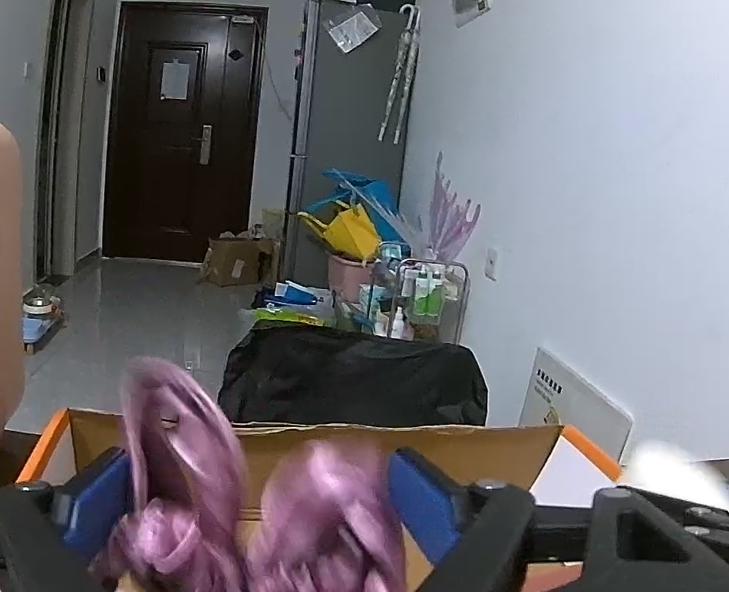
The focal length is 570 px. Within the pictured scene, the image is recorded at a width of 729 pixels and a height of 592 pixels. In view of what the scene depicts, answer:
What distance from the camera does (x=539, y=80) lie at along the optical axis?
1465 mm

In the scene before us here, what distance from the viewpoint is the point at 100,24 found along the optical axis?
345.6 cm

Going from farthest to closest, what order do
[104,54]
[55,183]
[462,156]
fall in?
[104,54] > [55,183] > [462,156]

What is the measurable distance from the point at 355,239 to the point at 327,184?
443 mm

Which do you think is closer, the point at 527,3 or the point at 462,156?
the point at 527,3

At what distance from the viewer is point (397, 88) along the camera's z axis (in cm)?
270.6

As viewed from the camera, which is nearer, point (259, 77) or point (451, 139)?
point (451, 139)

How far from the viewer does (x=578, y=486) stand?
1.102 feet

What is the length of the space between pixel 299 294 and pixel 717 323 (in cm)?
207.8

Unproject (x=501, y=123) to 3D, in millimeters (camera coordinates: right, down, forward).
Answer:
(439, -533, 1706)

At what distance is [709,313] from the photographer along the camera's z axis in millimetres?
836

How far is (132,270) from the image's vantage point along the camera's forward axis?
3940mm

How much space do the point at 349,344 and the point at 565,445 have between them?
0.74 m

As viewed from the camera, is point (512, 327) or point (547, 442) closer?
point (547, 442)

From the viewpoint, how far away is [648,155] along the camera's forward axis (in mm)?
1014

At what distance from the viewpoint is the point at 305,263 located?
283.8 cm

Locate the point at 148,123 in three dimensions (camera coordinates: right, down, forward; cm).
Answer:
(-162.9, -135.6, 408.6)

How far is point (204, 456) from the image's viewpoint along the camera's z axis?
12.4cm

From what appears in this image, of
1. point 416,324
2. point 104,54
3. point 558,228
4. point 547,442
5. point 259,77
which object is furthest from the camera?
point 259,77

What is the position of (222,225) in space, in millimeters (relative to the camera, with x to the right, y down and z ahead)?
(-1105, -566, 4416)

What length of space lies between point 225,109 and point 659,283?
12.658 ft

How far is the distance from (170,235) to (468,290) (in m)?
3.12

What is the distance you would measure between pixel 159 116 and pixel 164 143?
0.716ft
